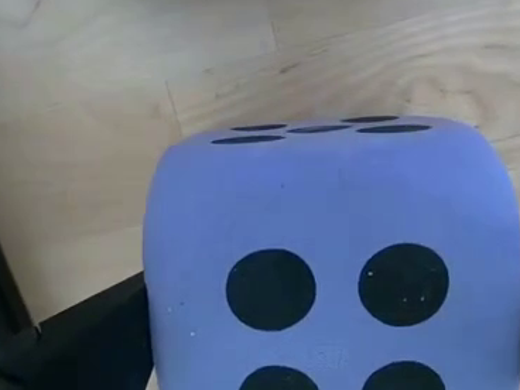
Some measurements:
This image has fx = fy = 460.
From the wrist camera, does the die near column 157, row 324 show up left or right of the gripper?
Left.
